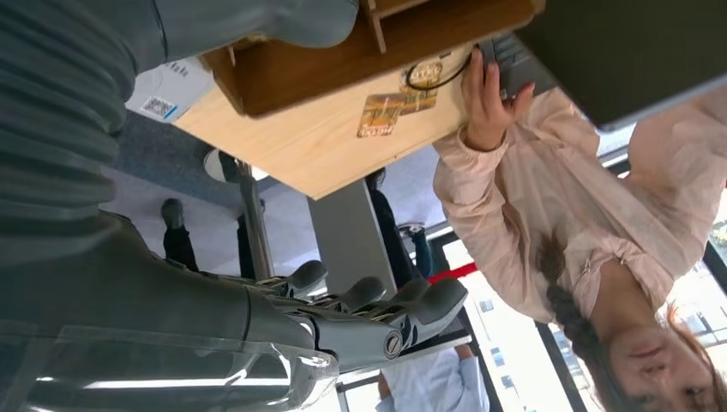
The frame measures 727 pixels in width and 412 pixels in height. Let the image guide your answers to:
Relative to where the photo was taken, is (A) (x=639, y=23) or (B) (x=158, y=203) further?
(B) (x=158, y=203)

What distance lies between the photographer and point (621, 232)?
700mm

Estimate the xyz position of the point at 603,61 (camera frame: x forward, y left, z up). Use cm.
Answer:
(18.7, -12.4, 7.6)

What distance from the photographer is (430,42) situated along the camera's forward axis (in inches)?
9.06

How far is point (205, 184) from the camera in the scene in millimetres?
1889

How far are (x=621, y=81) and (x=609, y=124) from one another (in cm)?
2.6

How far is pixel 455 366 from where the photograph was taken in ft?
5.698

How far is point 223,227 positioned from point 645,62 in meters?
2.358

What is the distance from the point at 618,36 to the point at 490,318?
333.0 cm

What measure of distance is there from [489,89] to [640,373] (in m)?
0.505

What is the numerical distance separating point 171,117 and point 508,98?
433mm

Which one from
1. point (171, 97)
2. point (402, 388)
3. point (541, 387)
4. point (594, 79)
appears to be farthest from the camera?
point (541, 387)

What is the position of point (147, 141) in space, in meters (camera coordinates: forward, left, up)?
(1.521, 0.893, 0.286)

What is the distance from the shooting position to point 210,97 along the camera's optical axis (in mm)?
378

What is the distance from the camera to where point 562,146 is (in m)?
0.733

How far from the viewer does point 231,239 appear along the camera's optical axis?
8.131 feet

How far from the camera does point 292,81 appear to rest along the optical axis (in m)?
0.246

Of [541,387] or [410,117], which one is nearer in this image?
[410,117]

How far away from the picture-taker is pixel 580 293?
0.692 meters

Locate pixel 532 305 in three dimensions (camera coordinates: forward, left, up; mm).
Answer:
(747, -346, -195)

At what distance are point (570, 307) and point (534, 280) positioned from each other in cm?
8.0

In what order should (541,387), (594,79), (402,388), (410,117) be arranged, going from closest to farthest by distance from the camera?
(594,79)
(410,117)
(402,388)
(541,387)

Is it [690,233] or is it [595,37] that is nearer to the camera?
[595,37]
